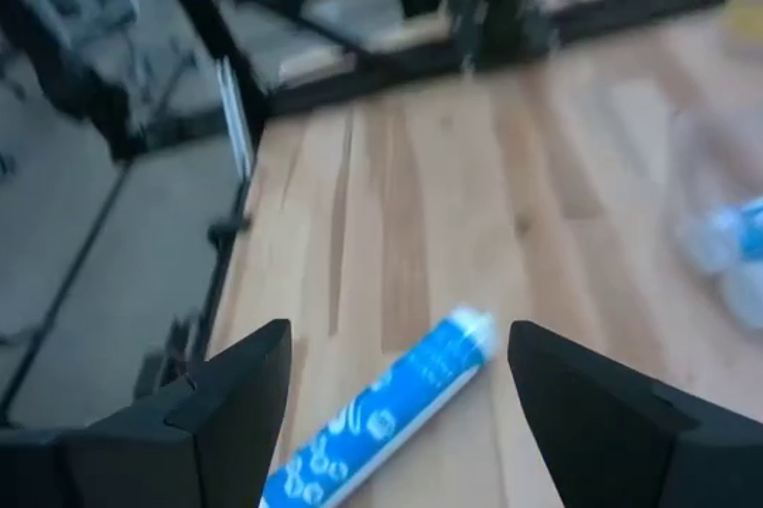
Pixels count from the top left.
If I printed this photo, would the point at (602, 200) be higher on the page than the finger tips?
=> Yes.
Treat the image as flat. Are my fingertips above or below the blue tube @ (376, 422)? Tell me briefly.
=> The fingertips appear above the blue tube @ (376, 422) in the image.
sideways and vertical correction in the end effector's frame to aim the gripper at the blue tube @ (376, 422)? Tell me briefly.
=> Shift 0.2 cm to the right and 16.6 cm down.
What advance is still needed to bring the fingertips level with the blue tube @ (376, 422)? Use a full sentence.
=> Depth-wise, along the approach, the blue tube @ (376, 422) lies in front of the fingers by 16.4 cm.
